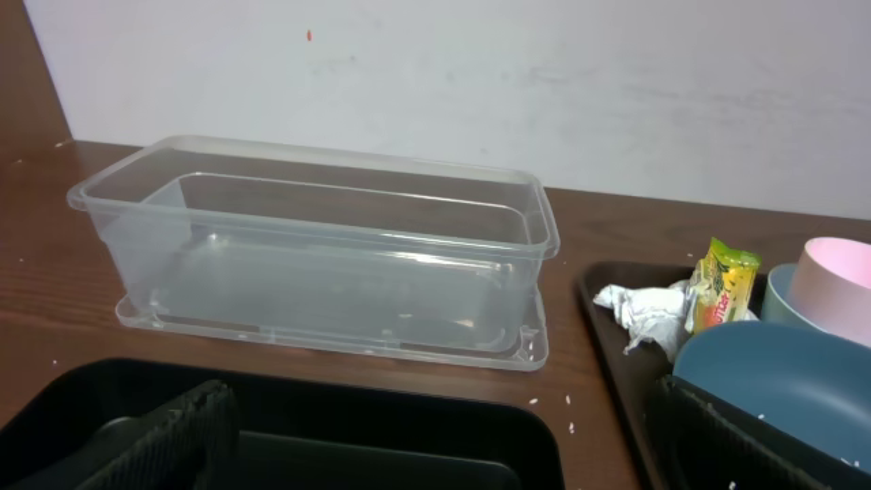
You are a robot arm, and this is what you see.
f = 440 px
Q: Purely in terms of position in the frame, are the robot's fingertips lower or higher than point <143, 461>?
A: higher
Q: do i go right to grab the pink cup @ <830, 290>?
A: yes
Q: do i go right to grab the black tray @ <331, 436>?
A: no
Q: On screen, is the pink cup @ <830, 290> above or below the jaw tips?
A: above
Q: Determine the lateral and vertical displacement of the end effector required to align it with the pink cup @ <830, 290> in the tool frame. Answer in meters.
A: 0.276 to the right, then 0.091 down
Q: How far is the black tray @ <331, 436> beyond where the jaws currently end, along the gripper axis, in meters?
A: 0.112
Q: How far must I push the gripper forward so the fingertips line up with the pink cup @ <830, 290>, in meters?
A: 0.192
